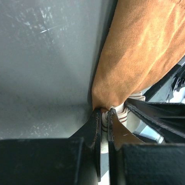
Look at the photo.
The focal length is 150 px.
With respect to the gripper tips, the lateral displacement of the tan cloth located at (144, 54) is 0.03 meters to the right.
